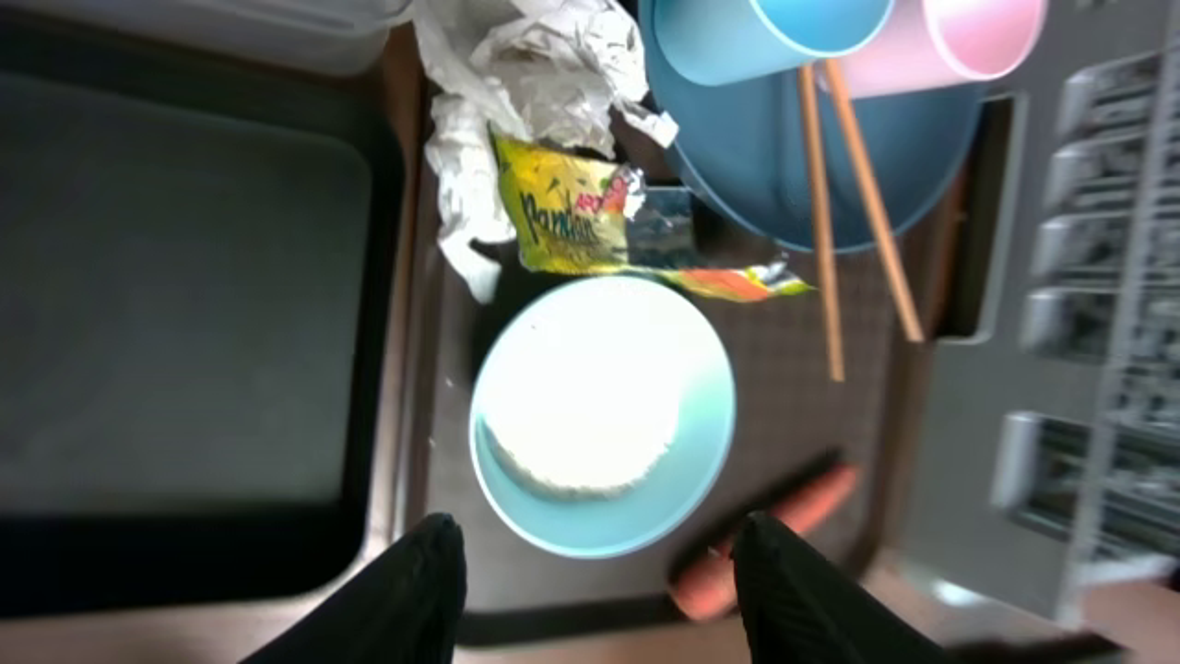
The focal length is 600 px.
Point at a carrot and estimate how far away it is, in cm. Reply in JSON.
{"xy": [703, 591], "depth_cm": 31.1}
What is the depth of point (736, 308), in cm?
32.4
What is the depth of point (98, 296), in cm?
21.7
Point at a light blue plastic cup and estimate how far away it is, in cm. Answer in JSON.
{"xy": [727, 39], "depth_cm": 23.6}
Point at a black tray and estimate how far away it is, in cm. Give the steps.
Pixel: (203, 176)
Edges: (201, 61), (201, 600)
Span in pixels = 600 - 61 = 539 px
Real span ≈ 21.0 cm
Distance from the camera = focal length × real span / span in pixels = 600 × 21.0 / 539 = 23.4 cm
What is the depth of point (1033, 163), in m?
0.342
